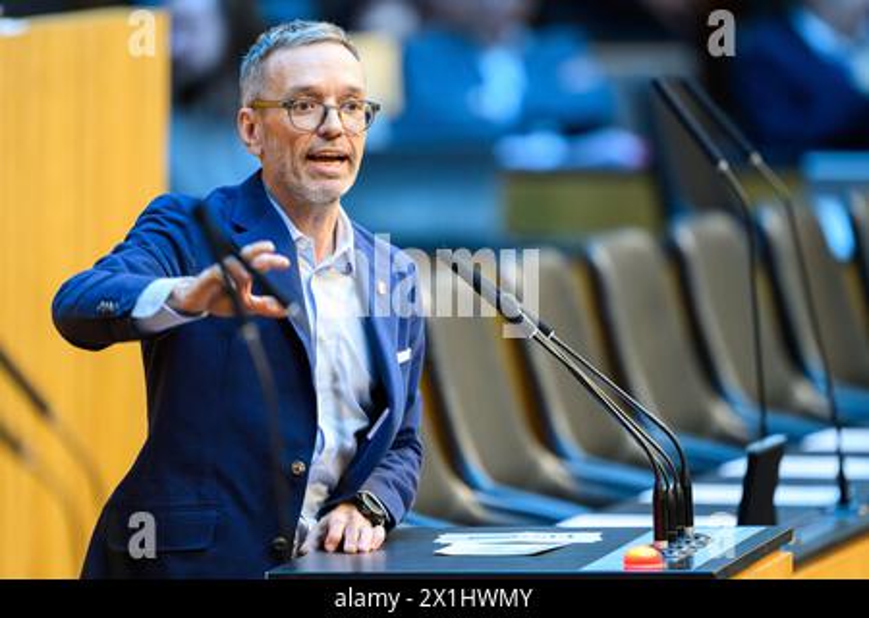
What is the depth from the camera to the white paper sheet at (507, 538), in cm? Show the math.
Edge pixels: (436, 537), (602, 537)
Actual size across the line of sight ≈ 23.3 cm
Size in the image = 602 − 436 = 166 px
Focal length ≈ 4380 px
Distance = focal length × actual size / size in the image = 4380 × 23.3 / 166 = 614.8 cm
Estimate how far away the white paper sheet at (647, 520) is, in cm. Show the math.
Edge pixels: (562, 521), (735, 519)
Actual size across the line of sight ≈ 33.8 cm
Size in the image = √((735 − 562)² + (521 − 519)²) = 173 px
Distance = focal length × actual size / size in the image = 4380 × 33.8 / 173 = 855.7 cm
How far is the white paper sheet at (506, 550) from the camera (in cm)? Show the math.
Edge pixels: (436, 549), (556, 549)
Actual size across the line of sight ≈ 16.2 cm
Size in the image = 556 − 436 = 120 px
Distance = focal length × actual size / size in the image = 4380 × 16.2 / 120 = 591.3 cm
